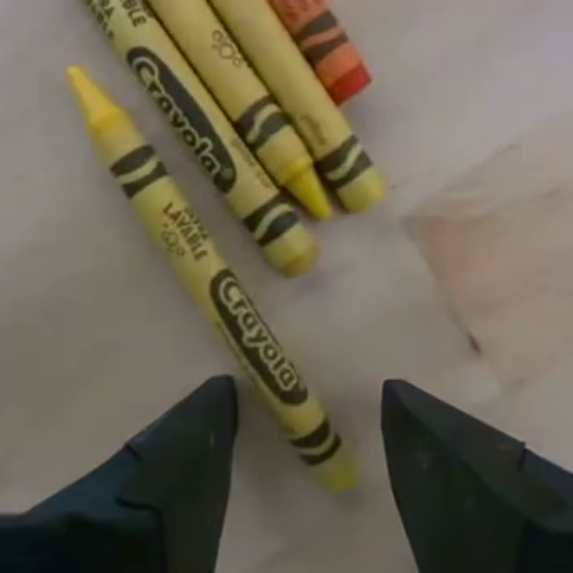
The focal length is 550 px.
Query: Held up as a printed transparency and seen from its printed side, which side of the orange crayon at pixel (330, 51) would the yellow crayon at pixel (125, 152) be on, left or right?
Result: Left.
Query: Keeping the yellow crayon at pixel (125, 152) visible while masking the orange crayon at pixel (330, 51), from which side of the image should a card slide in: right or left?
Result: Right.
